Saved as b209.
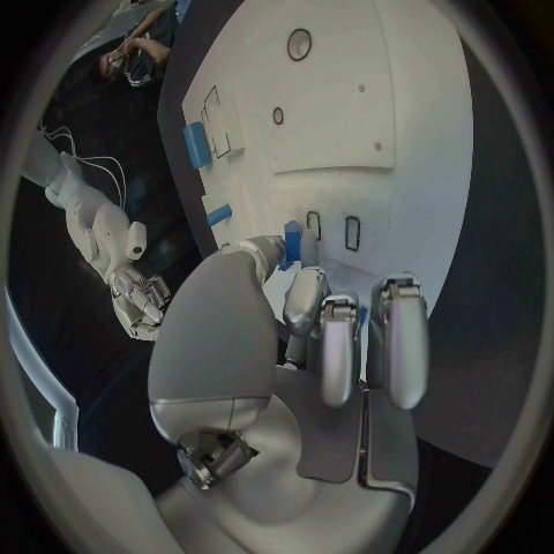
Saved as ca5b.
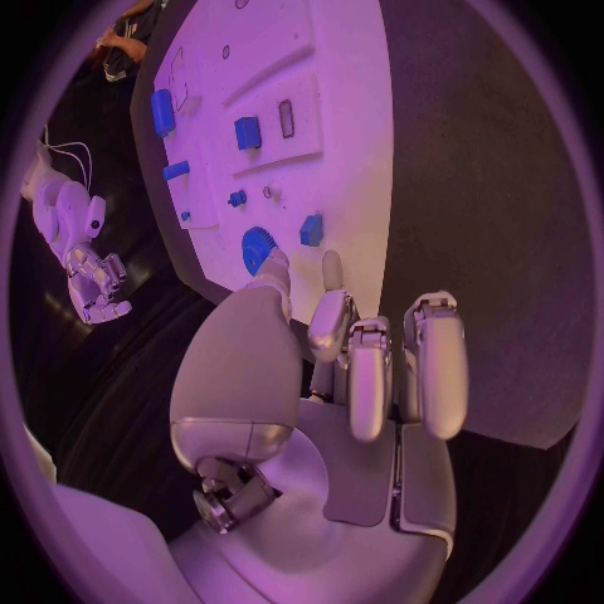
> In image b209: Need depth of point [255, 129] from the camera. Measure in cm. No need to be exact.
I'd estimate 14 cm.
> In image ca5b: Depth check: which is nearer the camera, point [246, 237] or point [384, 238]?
Point [384, 238] is closest.
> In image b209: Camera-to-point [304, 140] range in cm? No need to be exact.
About 11 cm from the camera.
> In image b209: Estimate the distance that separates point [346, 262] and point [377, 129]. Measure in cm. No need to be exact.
I get 9 cm.
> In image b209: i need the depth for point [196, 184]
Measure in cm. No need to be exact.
It's 33 cm away.
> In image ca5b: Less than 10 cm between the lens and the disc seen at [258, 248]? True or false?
false
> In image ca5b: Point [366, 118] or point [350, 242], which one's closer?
It looks like point [366, 118] is nearer.
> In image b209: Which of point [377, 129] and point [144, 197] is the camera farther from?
Point [144, 197], it's more distant.
